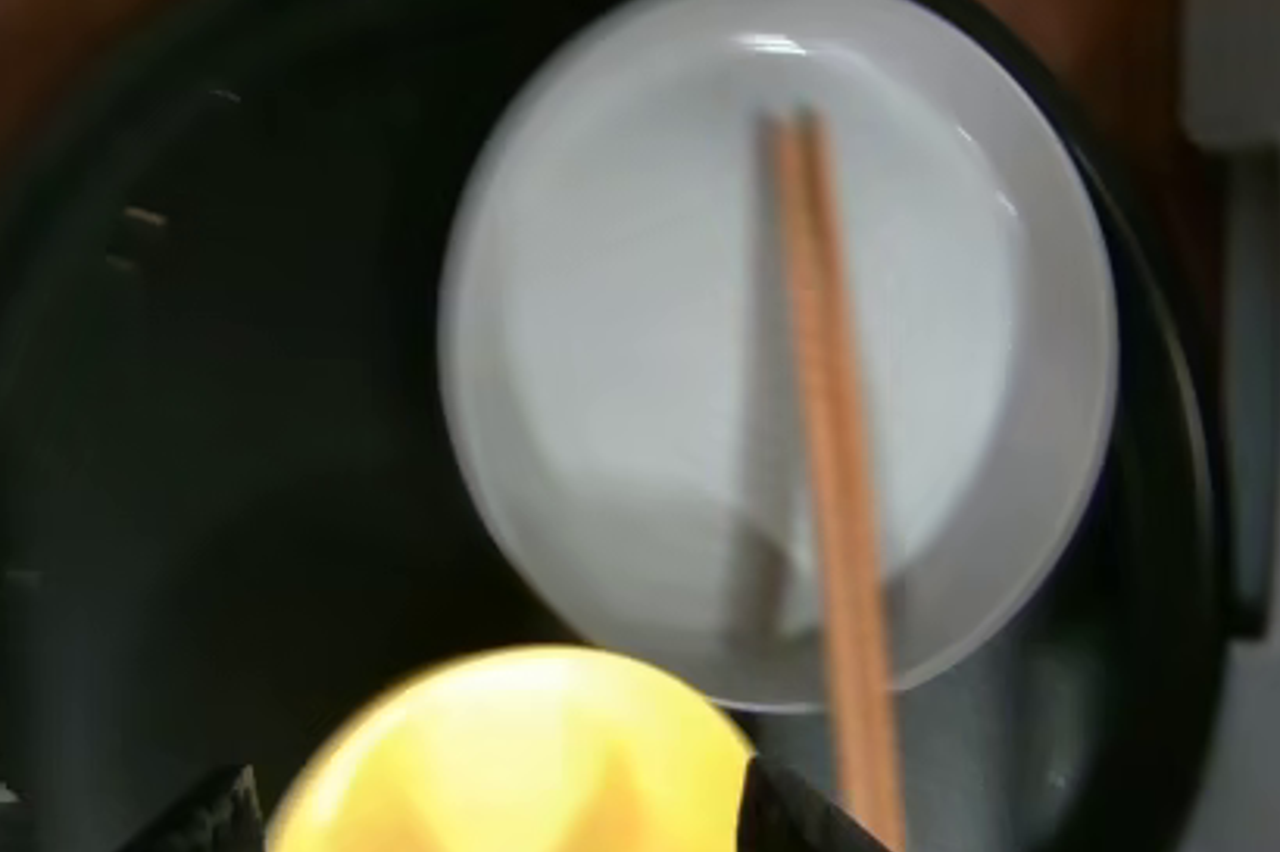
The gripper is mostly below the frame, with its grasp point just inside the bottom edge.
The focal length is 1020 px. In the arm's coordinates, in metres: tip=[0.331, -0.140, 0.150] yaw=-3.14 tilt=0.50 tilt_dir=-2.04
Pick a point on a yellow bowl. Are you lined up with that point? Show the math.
Yellow bowl: at (501, 844)
Where the gripper would land: (344, 581)
Gap right in the picture ≈ 0.040 m
Gap up in the picture ≈ -0.068 m
Picture right, in the arm's axes = (cos(yaw), sin(yaw)) = (cos(-3.14), sin(-3.14)) = (-1.000, -0.002)
Picture up, in the arm's axes = (-sin(yaw), cos(yaw)) = (0.002, -1.000)
Move = gap right × picture right + gap up × picture up = 0.040 × (-1.000, -0.002) + (-0.068) × (0.002, -1.000) = (-0.040, 0.068) m
New position = tip + move = (0.331, -0.140) + (-0.040, 0.068) = (0.291, -0.072) m
Distance to move = √((-0.040)² + 0.068²) = 0.079 m
Lined up (within 0.02 m)? 0.079 ≥ 0.02, so no
